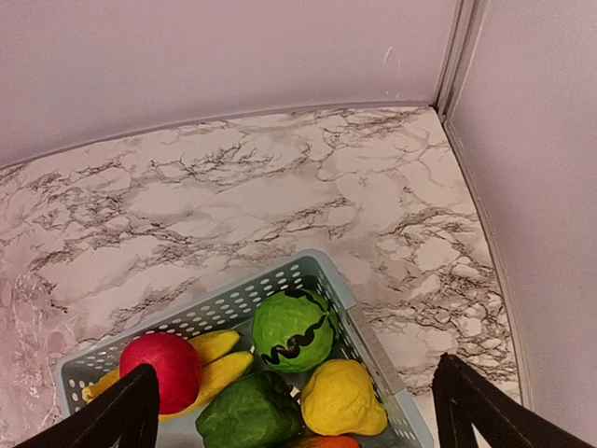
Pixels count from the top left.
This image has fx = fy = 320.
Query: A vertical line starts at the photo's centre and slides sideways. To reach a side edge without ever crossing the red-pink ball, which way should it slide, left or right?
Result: right
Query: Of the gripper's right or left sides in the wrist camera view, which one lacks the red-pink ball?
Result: right
